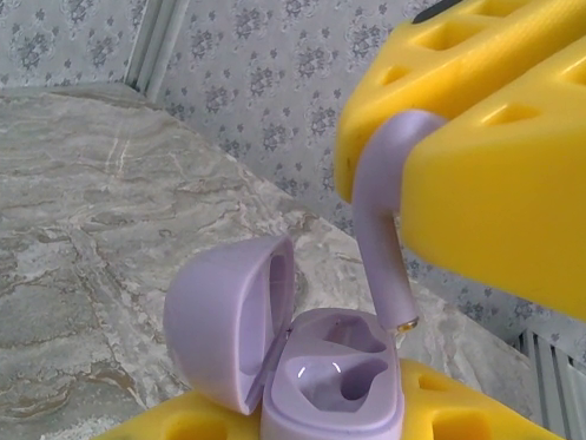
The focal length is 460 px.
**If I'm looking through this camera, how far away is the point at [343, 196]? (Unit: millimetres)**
About 75 millimetres

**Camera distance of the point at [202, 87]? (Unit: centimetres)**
About 76.7 centimetres

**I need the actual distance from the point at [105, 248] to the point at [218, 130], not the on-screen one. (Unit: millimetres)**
About 398 millimetres

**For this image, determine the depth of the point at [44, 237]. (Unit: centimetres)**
About 39.9 centimetres

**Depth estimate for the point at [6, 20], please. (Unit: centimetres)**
About 54.4 centimetres

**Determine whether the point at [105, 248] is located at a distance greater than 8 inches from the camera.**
Yes

